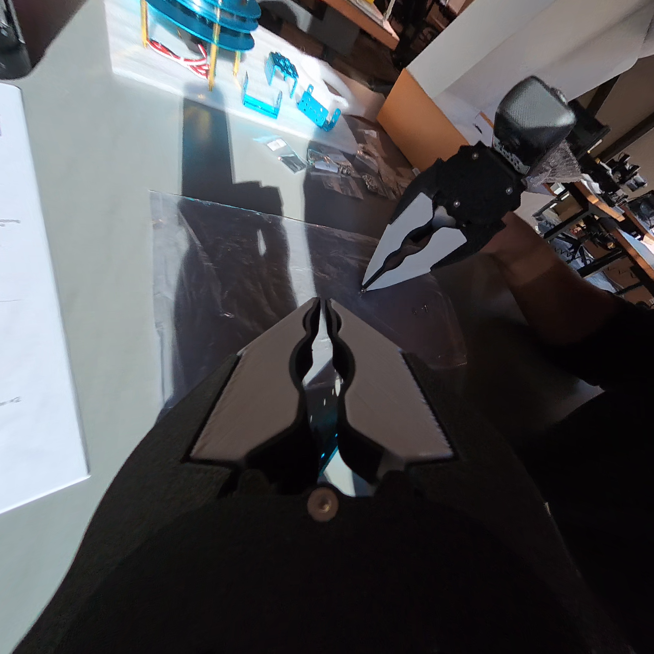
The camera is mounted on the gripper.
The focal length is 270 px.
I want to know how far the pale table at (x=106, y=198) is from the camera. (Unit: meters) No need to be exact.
0.20 m.
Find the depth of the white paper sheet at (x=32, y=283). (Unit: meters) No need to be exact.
0.15 m.
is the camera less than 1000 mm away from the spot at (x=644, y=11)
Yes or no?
Yes.
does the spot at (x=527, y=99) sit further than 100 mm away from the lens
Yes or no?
Yes.
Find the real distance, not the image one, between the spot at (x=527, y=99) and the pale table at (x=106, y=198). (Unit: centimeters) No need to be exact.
29 cm.
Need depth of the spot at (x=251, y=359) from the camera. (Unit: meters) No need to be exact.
0.09 m.
